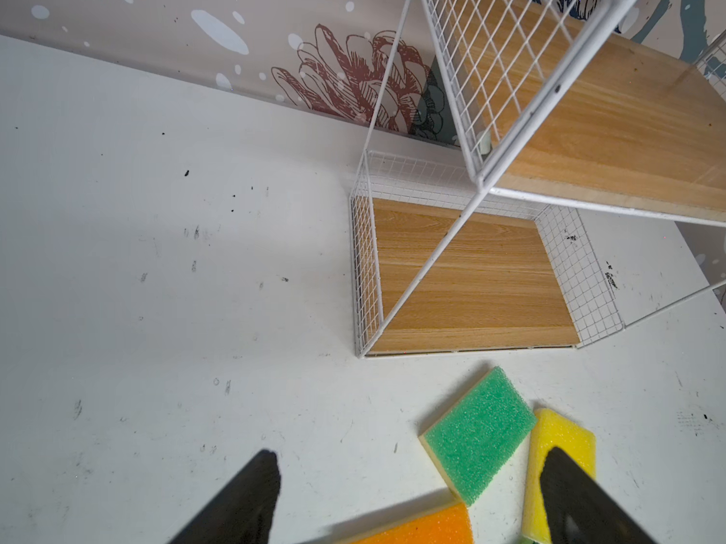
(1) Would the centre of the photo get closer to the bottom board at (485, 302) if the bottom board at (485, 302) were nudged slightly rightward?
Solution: No
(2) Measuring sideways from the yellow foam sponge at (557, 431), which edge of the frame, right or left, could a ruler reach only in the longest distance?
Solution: Left
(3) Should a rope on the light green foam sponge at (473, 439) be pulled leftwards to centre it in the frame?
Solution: Yes
